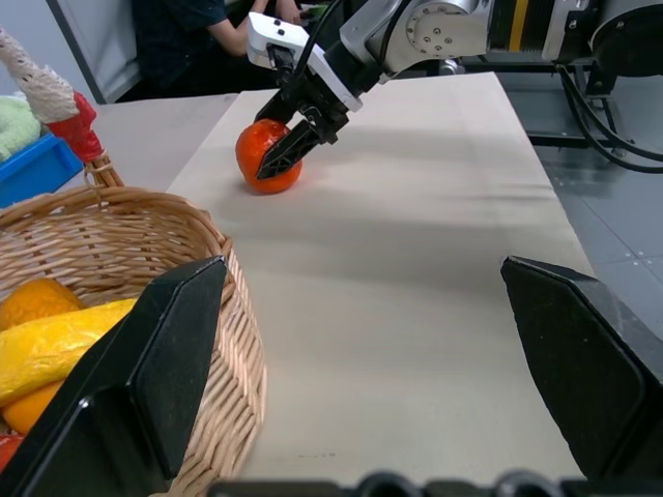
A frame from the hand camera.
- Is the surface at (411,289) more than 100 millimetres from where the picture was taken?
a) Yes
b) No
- a) Yes
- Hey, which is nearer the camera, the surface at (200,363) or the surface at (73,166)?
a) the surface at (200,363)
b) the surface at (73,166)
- a) the surface at (200,363)
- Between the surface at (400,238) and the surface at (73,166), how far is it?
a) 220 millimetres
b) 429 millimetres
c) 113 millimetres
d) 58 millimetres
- b) 429 millimetres
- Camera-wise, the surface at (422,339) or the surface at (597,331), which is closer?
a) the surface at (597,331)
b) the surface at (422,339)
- a) the surface at (597,331)
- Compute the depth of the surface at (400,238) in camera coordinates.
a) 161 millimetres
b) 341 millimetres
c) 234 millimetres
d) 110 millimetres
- b) 341 millimetres
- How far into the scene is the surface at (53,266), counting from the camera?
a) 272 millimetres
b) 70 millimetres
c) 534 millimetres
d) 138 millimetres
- a) 272 millimetres
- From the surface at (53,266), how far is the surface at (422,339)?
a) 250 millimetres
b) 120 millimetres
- a) 250 millimetres
